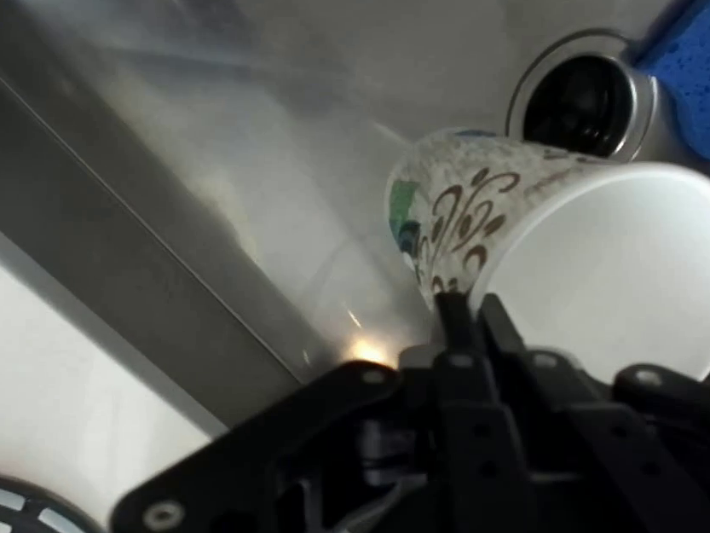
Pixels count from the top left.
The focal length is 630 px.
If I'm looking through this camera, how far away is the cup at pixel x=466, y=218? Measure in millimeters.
183 mm

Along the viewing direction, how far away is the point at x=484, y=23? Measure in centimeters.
40.1 cm

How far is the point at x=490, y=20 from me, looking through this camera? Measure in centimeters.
40.2 cm

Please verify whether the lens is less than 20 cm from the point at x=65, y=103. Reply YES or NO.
NO

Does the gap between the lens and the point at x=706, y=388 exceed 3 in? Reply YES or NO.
YES

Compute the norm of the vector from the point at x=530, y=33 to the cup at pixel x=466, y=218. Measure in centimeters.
28.0 cm

